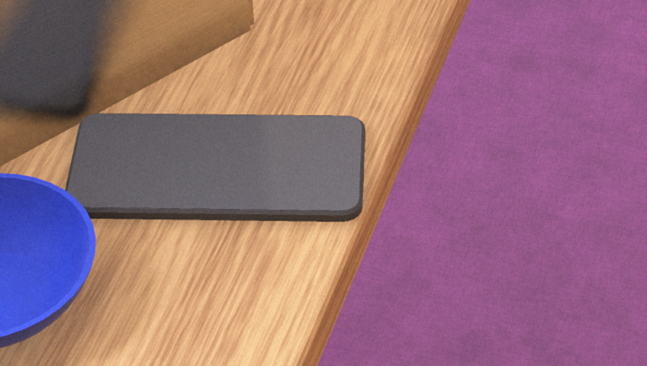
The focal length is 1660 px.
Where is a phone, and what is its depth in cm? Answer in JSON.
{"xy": [219, 167], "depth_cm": 89.4}
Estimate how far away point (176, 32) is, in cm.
94.5
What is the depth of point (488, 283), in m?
1.882
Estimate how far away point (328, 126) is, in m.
0.914
